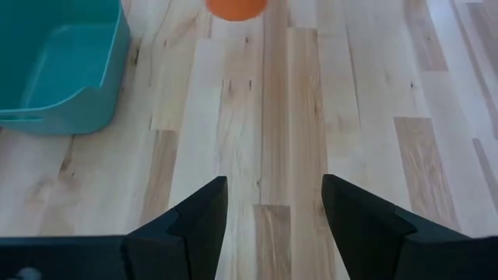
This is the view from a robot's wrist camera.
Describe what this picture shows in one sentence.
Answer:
Two black gripper fingers reach over a striped wooden surface, with a teal container at the upper left and part of a rounded orange object at the top edge.
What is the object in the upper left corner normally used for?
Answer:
It is used for holding or storing things.
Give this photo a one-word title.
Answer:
Gripper
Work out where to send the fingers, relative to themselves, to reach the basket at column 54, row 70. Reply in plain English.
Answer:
To get to the basket at column 54, row 70: 27.9cm left, 3.3cm up and 25.5cm forward.
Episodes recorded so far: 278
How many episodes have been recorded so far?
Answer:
278 episodes
